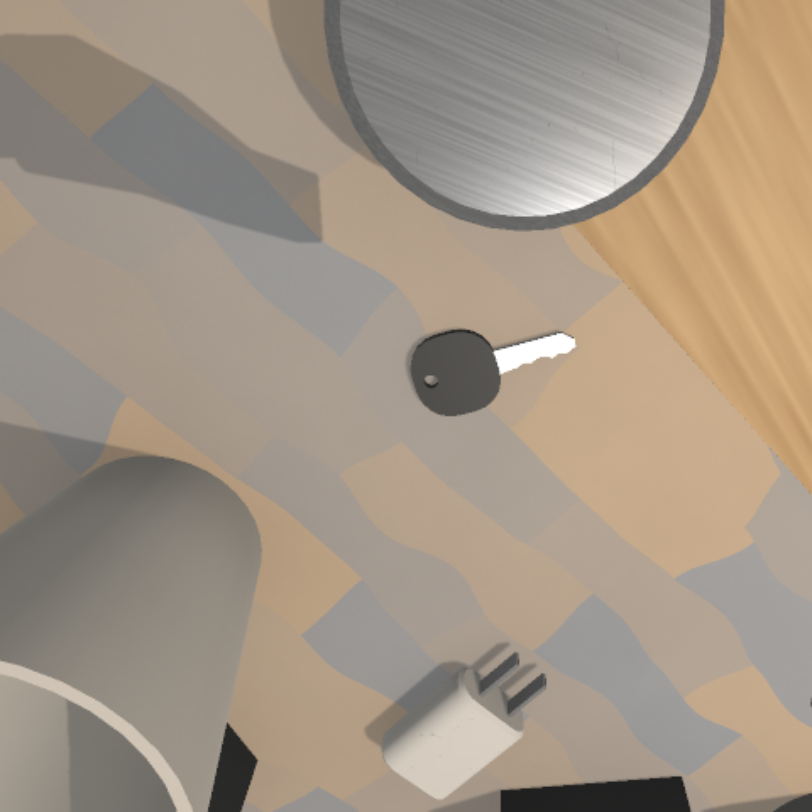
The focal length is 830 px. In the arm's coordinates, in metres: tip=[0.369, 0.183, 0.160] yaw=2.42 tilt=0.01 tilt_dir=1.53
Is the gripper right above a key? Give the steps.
Key: at (472, 367)
Going straight down, the gripper lands at: (456, 301)
Gap right in the picture ≈ 0.004 m
Gap up in the picture ≈ -0.018 m
Picture right, in the arm's axes = (cos(yaw), sin(yaw)) = (cos(2.42), sin(2.42)) = (-0.751, 0.661)
Picture up, in the arm's axes = (-sin(yaw), cos(yaw)) = (-0.661, -0.751)
Move = gap right · picture right + gap up · picture up = 0.004 · (-0.751, 0.661) + (-0.018) · (-0.661, -0.751) = (0.009, 0.016) m
Target = tip + move = (0.369, 0.183) + (0.009, 0.016) = (0.378, 0.199) m
Length of the move = √(0.009² + 0.016²) = 0.018 m
Lined up (within 0.02 m)? 0.018 < 0.02, so yes
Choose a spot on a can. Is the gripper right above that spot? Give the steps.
Can: at (523, 98)
Going straight down, the gripper lands at: (456, 301)
Gap right in the picture ≈ 0.016 m
Gap up in the picture ≈ 0.056 m
Picture right, in the arm's axes = (cos(yaw), sin(yaw)) = (cos(2.42), sin(2.42)) = (-0.751, 0.661)
Picture up, in the arm's axes = (-sin(yaw), cos(yaw)) = (-0.661, -0.751)
Move = gap right · picture right + gap up · picture up = 0.016 · (-0.751, 0.661) + 0.056 · (-0.661, -0.751) = (-0.049, -0.031) m
Target = tip + move = (0.369, 0.183) + (-0.049, -0.031) = (0.320, 0.152) m
Length of the move = √((-0.049)² + (-0.031)²) = 0.058 m
Lined up (within 0.02 m)? 0.058 ≥ 0.02, so no
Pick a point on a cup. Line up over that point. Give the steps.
Cup: at (97, 633)
Going straight down, the gripper lands at: (456, 301)
Gap right in the picture ≈ -0.069 m
Gap up in the picture ≈ -0.043 m
Picture right, in the arm's axes = (cos(yaw), sin(yaw)) = (cos(2.42), sin(2.42)) = (-0.751, 0.661)
Picture up, in the arm's axes = (-sin(yaw), cos(yaw)) = (-0.661, -0.751)
Move = gap right · picture right + gap up · picture up = -0.069 · (-0.751, 0.661) + (-0.043) · (-0.661, -0.751) = (0.080, -0.013) m
Target = tip + move = (0.369, 0.183) + (0.080, -0.013) = (0.449, 0.170) m
Length of the move = √(0.080² + (-0.013)²) = 0.081 m
Lined up already (within 0.02 m)? 0.081 ≥ 0.02, so no
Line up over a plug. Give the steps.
Plug: at (459, 729)
Going straight down, the gripper lands at: (456, 301)
Gap right in the picture ≈ 0.000 m
Gap up in the picture ≈ -0.137 m
Picture right, in the arm's axes = (cos(yaw), sin(yaw)) = (cos(2.42), sin(2.42)) = (-0.751, 0.661)
Picture up, in the arm's axes = (-sin(yaw), cos(yaw)) = (-0.661, -0.751)
Move = gap right · picture right + gap up · picture up = 0.000 · (-0.751, 0.661) + (-0.137) · (-0.661, -0.751) = (0.091, 0.103) m
Target = tip + move = (0.369, 0.183) + (0.091, 0.103) = (0.460, 0.286) m
Length of the move = √(0.091² + 0.103²) = 0.137 m
Lined up already (within 0.02 m)? 0.137 ≥ 0.02, so no
